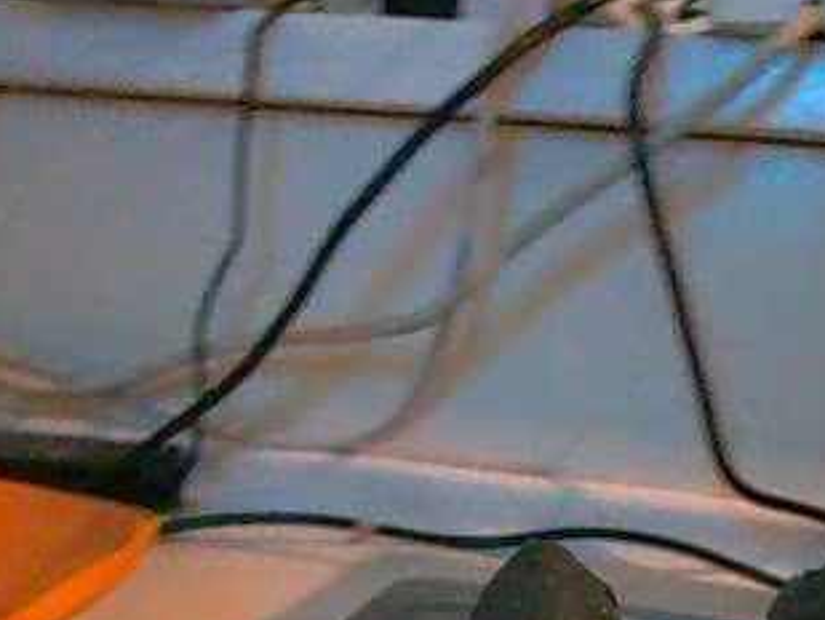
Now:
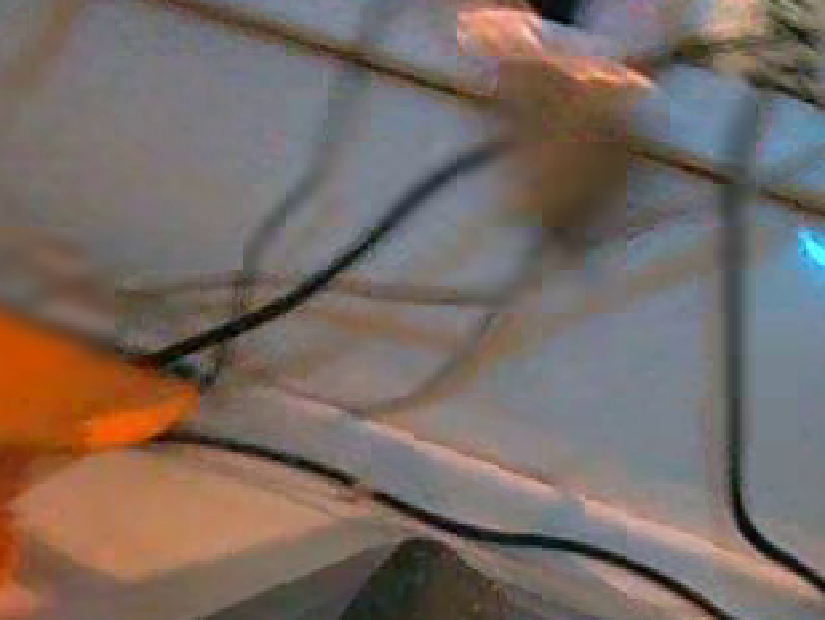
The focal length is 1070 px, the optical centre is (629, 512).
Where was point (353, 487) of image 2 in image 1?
[356, 528]
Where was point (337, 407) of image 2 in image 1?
[323, 451]
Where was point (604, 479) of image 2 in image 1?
[599, 459]
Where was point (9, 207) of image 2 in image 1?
out of view
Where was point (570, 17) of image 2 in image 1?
[448, 7]
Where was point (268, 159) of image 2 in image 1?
[192, 227]
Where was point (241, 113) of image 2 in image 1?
[154, 189]
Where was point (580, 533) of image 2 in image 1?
[587, 518]
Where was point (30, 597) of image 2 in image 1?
out of view
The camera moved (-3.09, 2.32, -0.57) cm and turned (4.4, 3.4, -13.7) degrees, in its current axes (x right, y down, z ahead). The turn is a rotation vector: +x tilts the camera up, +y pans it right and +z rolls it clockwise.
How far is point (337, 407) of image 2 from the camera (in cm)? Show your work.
In image 1: (323, 451)
Lens distortion: small
With the camera's turn undone = (323, 451) rotated by (-4.4, -3.4, 13.7) degrees = (269, 453)
Disparity in x = 269 - 337 = -68 px
Pixels from centre = 269 - 629 = -360 px
Depth = (focal length * move right - pixels from centre * move ahead) / disparity = (1070 * (-3.09) - (-360) * (-0.57)) / (-68) = (-3306.3 - 205.2) / (-68) = -3511.5 / (-68) = 51.6 cm
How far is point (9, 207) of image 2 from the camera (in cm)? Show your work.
In image 1: out of view, so can't triangulate
Depth by eye: about 53.5 cm
